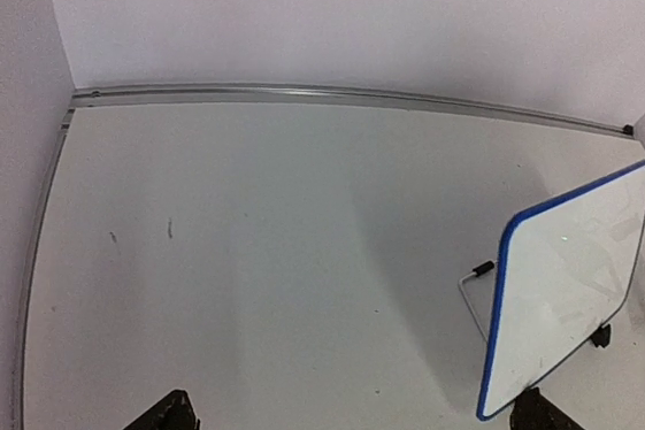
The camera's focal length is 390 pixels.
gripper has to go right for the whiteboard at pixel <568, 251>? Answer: yes
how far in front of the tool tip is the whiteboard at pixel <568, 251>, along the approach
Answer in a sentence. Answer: I'd say 19.9 cm.
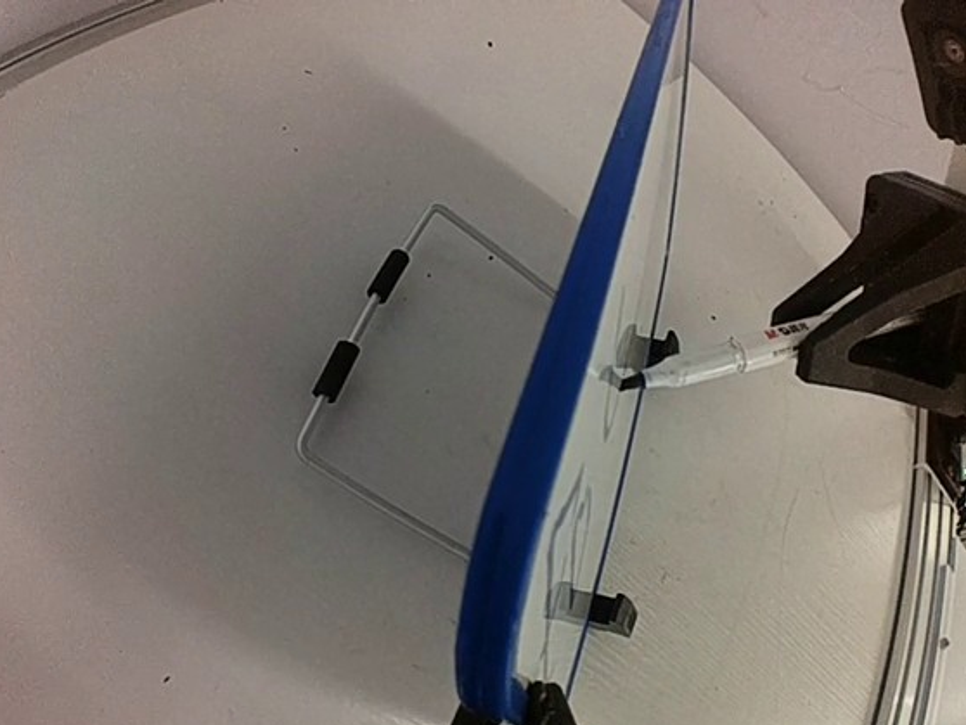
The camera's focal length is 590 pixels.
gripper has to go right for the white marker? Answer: yes
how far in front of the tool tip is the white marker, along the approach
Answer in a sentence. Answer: I'd say 8.3 cm.
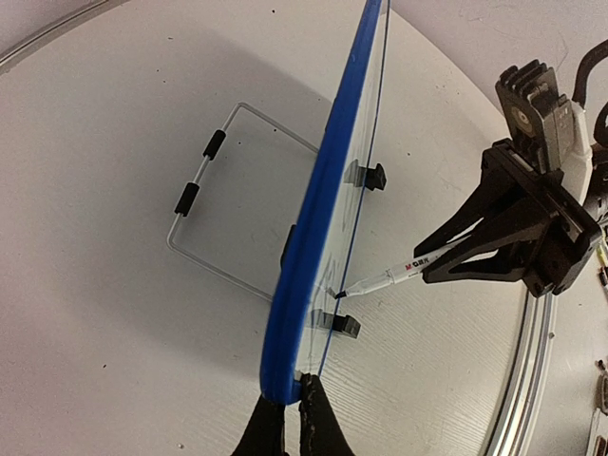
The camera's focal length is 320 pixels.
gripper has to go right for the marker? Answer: yes
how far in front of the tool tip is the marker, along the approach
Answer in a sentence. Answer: I'd say 9.1 cm.
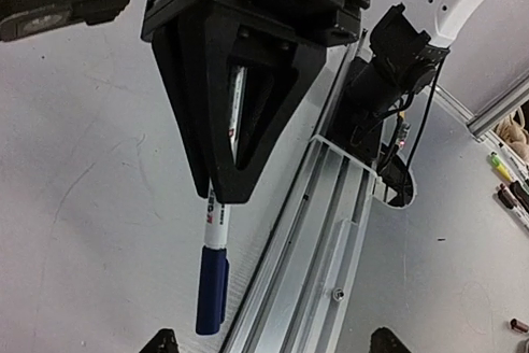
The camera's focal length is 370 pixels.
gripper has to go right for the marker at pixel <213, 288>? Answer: no
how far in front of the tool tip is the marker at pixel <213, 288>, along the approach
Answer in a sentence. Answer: I'd say 5.1 cm.
